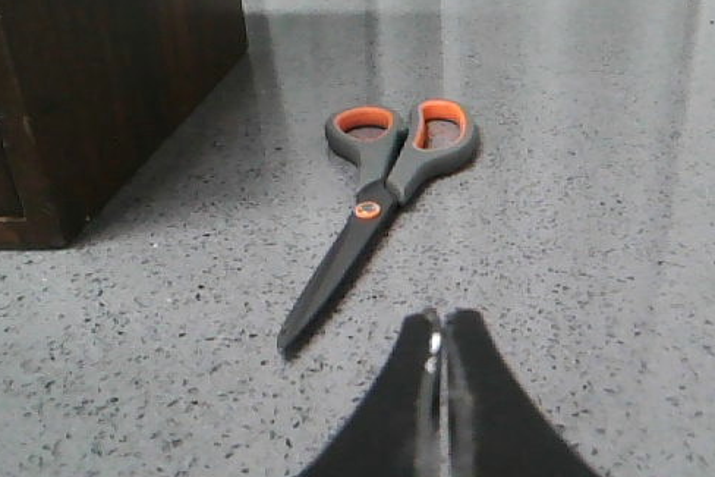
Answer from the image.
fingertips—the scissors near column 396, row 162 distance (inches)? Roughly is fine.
About 9 inches

